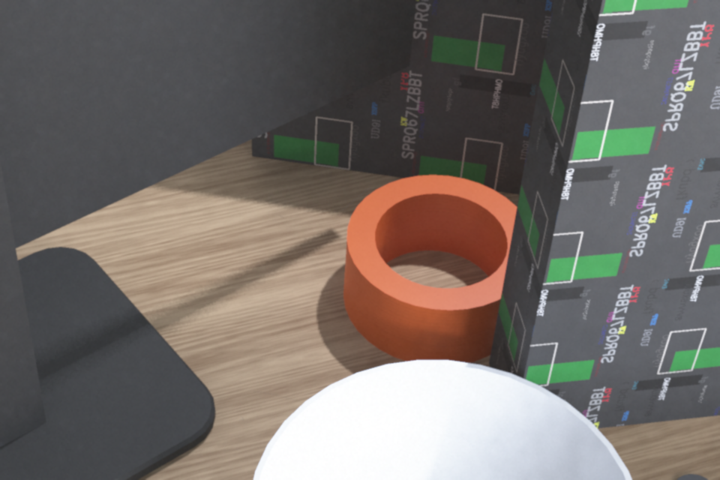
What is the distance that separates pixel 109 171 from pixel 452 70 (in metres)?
0.24

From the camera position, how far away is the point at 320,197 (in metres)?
0.89

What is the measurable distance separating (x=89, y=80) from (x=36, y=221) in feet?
0.26

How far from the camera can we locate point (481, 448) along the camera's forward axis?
0.74 m

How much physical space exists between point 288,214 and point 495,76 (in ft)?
0.51

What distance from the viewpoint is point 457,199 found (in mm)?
833

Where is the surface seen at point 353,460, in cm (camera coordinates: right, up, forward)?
(-0.3, -11.4, 72.9)

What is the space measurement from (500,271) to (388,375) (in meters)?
0.10

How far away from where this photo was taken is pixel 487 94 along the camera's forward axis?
85.0 cm

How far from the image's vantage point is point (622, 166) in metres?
0.63

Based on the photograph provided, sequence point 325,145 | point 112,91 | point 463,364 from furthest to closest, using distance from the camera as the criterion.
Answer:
point 325,145 → point 463,364 → point 112,91

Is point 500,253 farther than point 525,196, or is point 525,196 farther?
point 500,253

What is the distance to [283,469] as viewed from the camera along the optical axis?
69.8 cm

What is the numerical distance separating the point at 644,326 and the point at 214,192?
11.94 inches

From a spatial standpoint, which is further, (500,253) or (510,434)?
(500,253)

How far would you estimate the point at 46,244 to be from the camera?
33.58 inches

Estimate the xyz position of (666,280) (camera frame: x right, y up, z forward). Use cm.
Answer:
(15.0, -2.0, 69.3)

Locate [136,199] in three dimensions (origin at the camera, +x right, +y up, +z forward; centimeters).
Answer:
(-14.0, 2.6, 88.4)

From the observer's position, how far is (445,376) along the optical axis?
0.74 meters

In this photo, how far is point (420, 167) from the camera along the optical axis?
900 mm

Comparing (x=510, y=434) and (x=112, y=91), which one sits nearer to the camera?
(x=112, y=91)

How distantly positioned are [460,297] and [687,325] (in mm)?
124

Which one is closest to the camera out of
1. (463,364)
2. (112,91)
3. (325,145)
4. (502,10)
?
(112,91)
